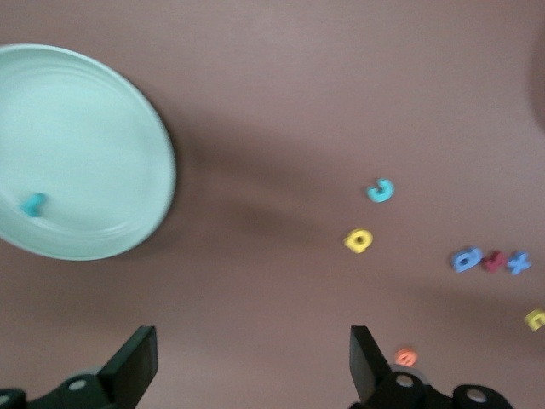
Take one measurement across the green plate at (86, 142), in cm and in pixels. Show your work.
Real size: about 18.9 cm
Edge pixels: (87, 57), (87, 259)
Size in the image = 259 - 57 = 202 px
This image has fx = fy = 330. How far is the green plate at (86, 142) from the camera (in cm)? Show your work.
Depth = focal length * real size / size in the image = 330 * 18.9 / 202 = 30.9 cm
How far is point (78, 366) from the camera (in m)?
0.406
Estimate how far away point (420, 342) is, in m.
0.444
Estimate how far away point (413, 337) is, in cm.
43.9
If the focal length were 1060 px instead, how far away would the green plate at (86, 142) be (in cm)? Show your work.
Depth = focal length * real size / size in the image = 1060 * 18.9 / 202 = 99.2 cm
